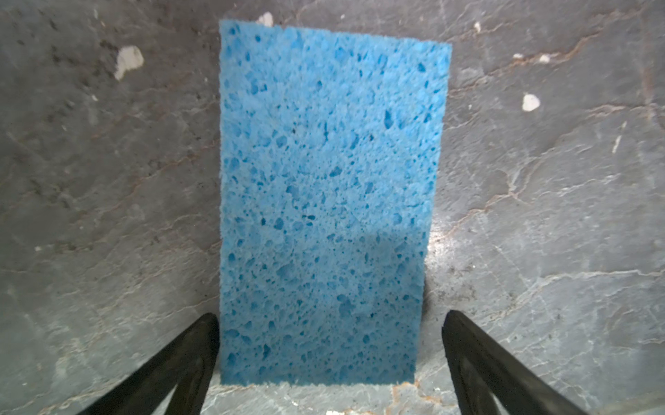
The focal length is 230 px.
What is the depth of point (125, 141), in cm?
8.9
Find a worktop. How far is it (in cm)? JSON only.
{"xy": [108, 179], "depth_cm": 9.1}
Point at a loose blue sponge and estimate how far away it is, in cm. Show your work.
Location: (323, 197)
Opposite edges: (301, 384), (336, 32)
Span in pixels = sqrt((336 - 301)^2 + (384 - 32)^2) = 354 px
Actual span: about 11.8 cm
Distance from the camera = focal length * actual span / span in pixels = 230 * 11.8 / 354 = 7.7 cm
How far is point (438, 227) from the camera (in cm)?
10.1
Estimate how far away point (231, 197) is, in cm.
7.8
